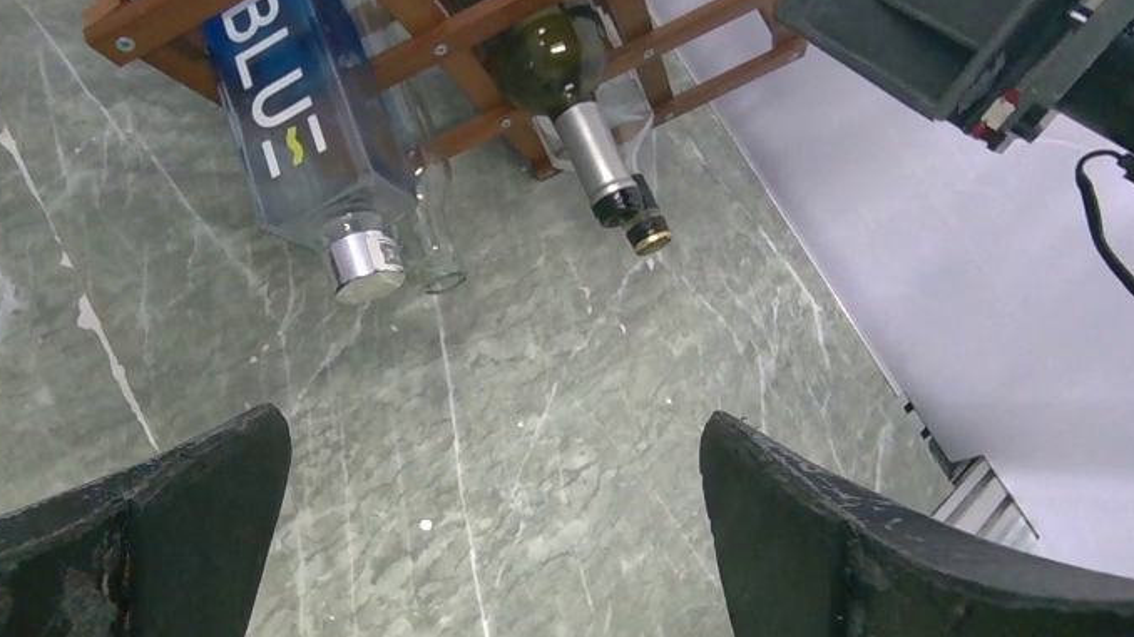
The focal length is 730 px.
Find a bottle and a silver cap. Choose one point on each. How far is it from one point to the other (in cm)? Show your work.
Bottle: pixel (323, 157), depth ≈ 31.5 cm
Silver cap: pixel (363, 254), depth ≈ 32.0 cm
Gap in the image plane ≈ 4.5 cm
Depth gap = 32.0 − 31.5 = 0.5 cm
Distance = √(gap in the image plane² + depth gap²) = √(4.5² + 0.5²) = 4.5 cm
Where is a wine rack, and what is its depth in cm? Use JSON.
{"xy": [141, 29], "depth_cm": 30.6}
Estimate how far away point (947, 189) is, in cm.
65.1
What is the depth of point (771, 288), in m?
0.676
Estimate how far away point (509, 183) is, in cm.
58.3
